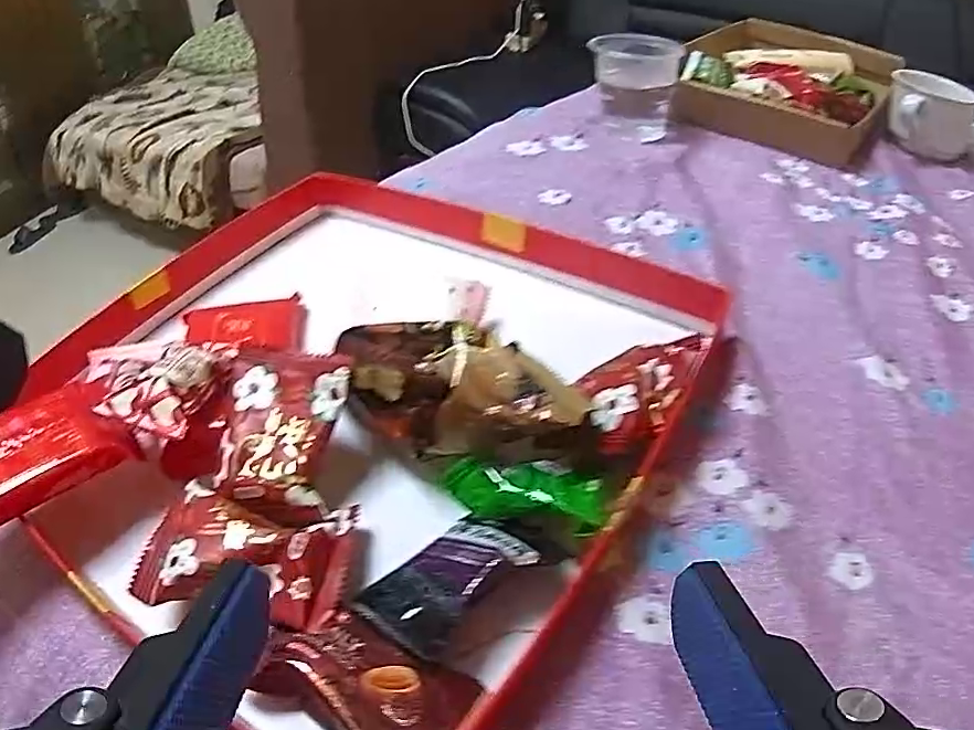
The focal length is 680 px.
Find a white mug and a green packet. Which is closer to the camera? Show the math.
White mug: pixel (930, 110), depth ≈ 43.4 cm
Green packet: pixel (494, 489), depth ≈ 22.0 cm
Depths: 22.0 < 43.4
Answer: green packet
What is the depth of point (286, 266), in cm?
36.9
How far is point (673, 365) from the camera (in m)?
0.25
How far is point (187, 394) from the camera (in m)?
0.24
